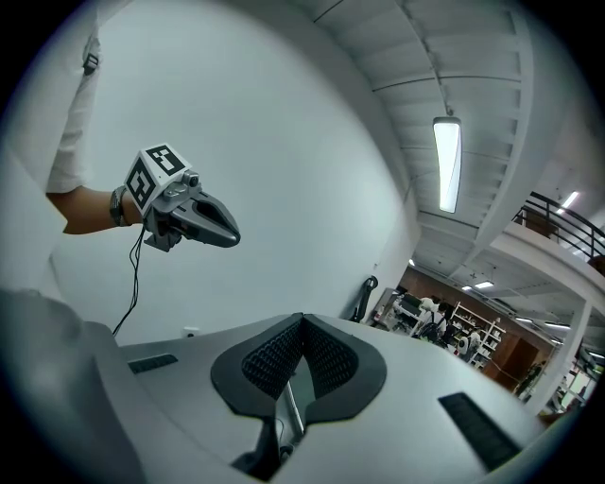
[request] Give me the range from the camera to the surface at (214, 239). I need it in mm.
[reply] 183 millimeters.
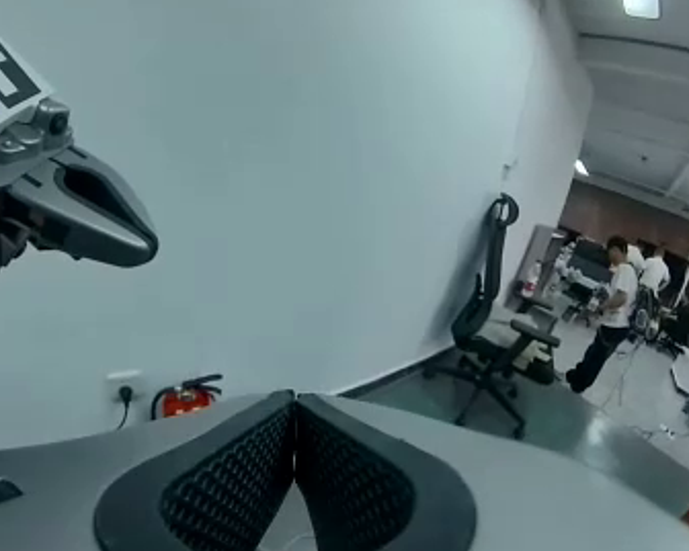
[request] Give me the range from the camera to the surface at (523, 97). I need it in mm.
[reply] 1408 millimeters.
